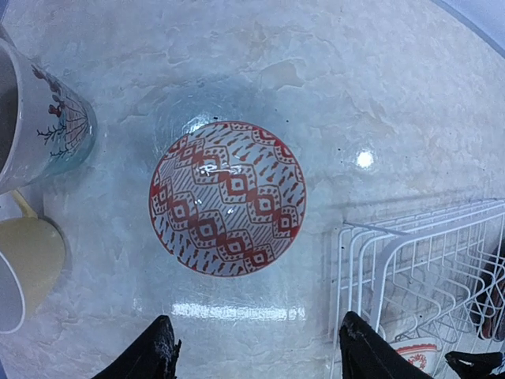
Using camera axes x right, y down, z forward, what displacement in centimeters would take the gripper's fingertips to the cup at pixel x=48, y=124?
[-11.7, -8.8, 3.0]
